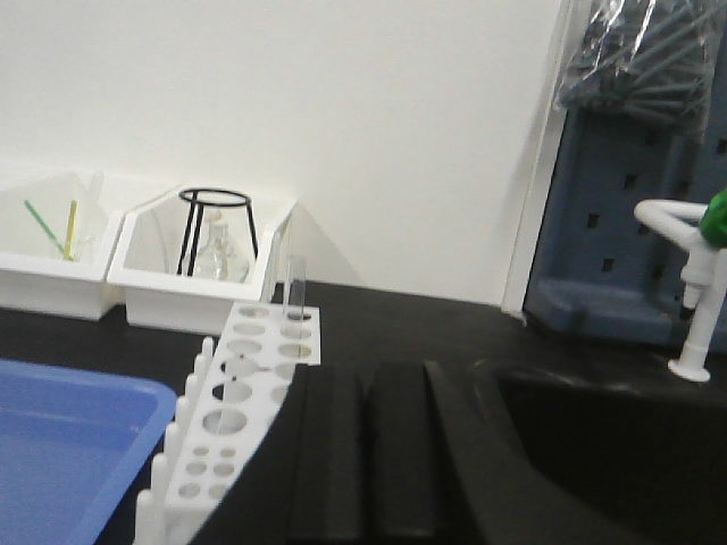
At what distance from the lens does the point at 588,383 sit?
618 mm

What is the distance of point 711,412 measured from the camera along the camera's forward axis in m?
0.615

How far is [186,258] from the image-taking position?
0.666m

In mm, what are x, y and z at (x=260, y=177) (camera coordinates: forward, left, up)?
(774, 138, 107)

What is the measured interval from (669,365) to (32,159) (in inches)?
34.19

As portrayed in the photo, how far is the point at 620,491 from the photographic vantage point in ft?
2.098

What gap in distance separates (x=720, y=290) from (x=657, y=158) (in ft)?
0.630

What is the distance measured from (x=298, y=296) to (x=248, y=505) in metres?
0.341

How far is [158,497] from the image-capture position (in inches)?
10.73

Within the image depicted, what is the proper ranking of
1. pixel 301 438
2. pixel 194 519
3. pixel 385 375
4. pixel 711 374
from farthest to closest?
pixel 711 374
pixel 194 519
pixel 385 375
pixel 301 438

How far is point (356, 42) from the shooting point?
2.367 feet

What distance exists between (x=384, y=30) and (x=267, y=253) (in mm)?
339

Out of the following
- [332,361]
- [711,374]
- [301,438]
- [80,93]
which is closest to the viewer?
[301,438]

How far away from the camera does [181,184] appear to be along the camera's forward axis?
2.550ft

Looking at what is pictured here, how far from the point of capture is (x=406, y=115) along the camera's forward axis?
74.7cm

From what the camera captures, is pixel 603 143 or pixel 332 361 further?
pixel 603 143

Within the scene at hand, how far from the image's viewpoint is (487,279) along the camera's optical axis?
0.810m

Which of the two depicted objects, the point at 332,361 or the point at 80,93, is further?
the point at 80,93

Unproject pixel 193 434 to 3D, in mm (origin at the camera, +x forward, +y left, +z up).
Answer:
(284, 84, -91)

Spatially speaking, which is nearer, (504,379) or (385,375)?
(385,375)

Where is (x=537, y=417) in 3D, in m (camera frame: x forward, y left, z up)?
(0.618, -0.195, -0.179)

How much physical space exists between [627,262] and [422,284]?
0.281m

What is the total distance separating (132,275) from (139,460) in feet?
0.836
